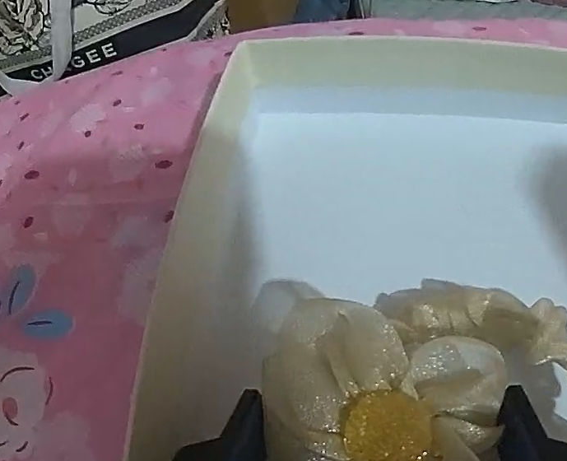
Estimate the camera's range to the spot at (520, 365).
Roughly 11.8 cm.
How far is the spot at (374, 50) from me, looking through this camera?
Roughly 15.2 cm.
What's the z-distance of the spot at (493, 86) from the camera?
Roughly 15.2 cm.
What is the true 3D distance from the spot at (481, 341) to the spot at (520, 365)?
Roughly 2.2 cm.
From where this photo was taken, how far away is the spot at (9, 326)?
Roughly 15.0 cm.
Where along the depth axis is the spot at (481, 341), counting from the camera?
Roughly 10.6 cm.
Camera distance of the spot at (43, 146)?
Roughly 18.9 cm.
